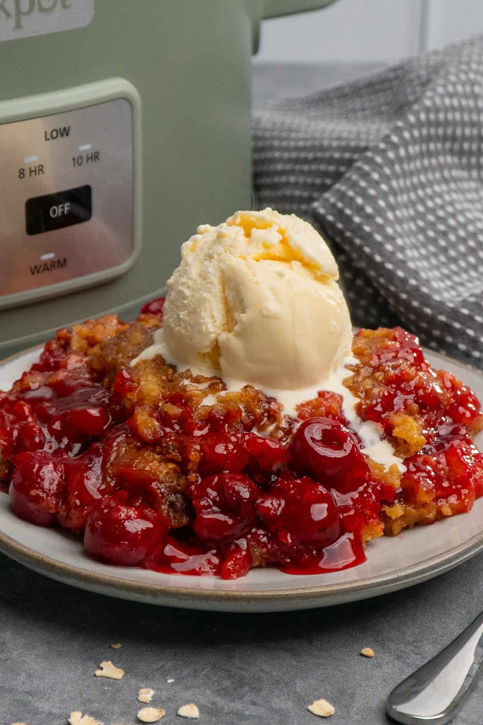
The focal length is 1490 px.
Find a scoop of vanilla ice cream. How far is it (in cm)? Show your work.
Location: (259, 301)
Edges: (182, 262), (349, 349)
Size in the image = √((349 - 182)² + (349 - 262)²) = 188 px
Actual size ≈ 5.6 cm
Depth = focal length × actual size / size in the image = 1490 × 5.6 / 188 = 44.4 cm
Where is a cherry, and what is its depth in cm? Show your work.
Location: (124, 532)
Edges: (85, 525), (165, 539)
Size in the image = √((165 - 85)² + (539 - 525)²) = 81 px
Actual size ≈ 2.1 cm
Depth = focal length × actual size / size in the image = 1490 × 2.1 / 81 = 38.6 cm
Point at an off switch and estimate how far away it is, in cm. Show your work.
Location: (58, 210)
Edges: (25, 221), (91, 199)
Size in the image = √((91 - 25)² + (221 - 199)²) = 70 px
Actual size ≈ 2.3 cm
Depth = focal length × actual size / size in the image = 1490 × 2.3 / 70 = 49.0 cm
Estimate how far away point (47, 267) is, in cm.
49.4
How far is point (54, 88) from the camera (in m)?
0.470
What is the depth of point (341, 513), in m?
0.406
